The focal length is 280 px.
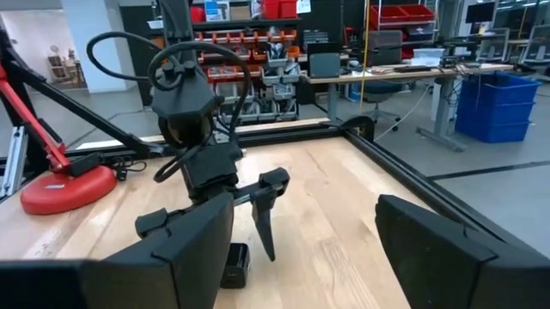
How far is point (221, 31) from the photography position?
7.108ft

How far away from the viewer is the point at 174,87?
0.983ft

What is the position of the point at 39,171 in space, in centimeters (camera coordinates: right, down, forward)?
(-52.8, 3.0, 61.7)

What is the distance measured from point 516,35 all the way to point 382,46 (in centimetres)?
277.0

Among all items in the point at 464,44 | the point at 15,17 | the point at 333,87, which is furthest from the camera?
the point at 15,17

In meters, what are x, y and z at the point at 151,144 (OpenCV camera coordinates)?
(-0.296, -0.031, 0.663)

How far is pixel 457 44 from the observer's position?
3.42 meters

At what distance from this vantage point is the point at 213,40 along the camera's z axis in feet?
7.03

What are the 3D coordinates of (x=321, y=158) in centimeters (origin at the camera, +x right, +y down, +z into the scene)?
(10.1, 0.1, 61.6)

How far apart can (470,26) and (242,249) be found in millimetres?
5117

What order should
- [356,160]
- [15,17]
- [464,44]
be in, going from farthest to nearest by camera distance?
1. [15,17]
2. [464,44]
3. [356,160]

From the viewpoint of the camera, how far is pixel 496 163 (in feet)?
8.10

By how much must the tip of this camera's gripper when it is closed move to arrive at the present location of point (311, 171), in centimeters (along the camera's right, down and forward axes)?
(6.0, 0.9, 45.1)

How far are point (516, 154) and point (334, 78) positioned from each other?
6.255ft

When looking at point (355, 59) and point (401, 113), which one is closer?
point (355, 59)

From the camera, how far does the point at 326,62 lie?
2.25 meters

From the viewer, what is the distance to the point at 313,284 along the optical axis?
0.30 metres

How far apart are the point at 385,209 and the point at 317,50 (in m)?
2.33

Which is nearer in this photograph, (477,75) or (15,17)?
(477,75)

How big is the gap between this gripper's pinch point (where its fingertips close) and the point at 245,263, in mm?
228

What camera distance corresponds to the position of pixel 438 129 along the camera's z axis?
302.0 centimetres

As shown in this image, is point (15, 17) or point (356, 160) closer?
point (356, 160)

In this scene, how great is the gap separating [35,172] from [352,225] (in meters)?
0.68

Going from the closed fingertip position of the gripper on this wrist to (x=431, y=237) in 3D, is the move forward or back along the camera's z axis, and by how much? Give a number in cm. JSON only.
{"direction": "back", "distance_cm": 3.7}

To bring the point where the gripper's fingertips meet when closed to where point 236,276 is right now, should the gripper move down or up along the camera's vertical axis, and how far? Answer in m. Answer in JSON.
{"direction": "down", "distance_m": 0.111}

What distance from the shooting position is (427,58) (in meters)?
2.69

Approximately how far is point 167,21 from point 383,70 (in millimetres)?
2437
